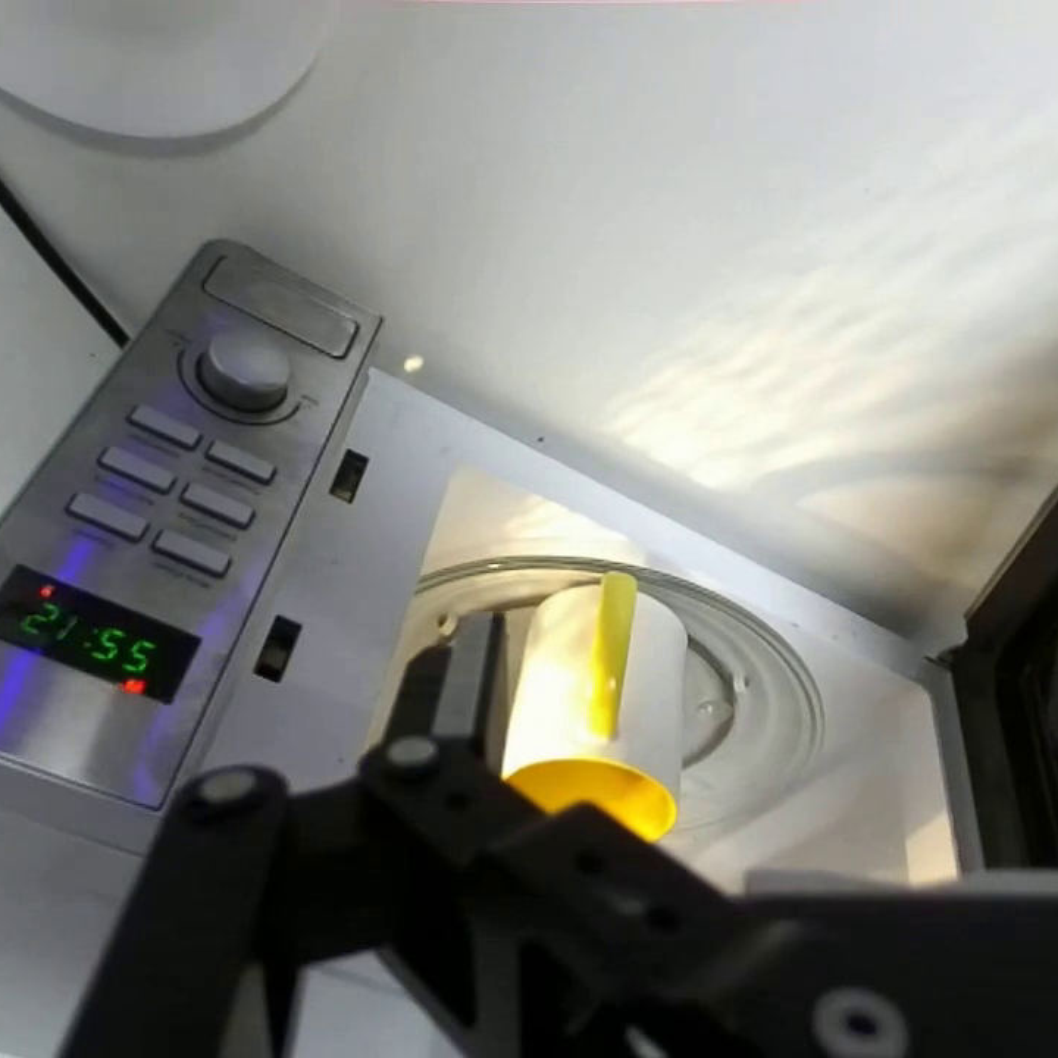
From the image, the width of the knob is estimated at 1.2 inches.
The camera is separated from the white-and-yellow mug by 17.1 inches.
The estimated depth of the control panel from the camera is 12.0 inches.
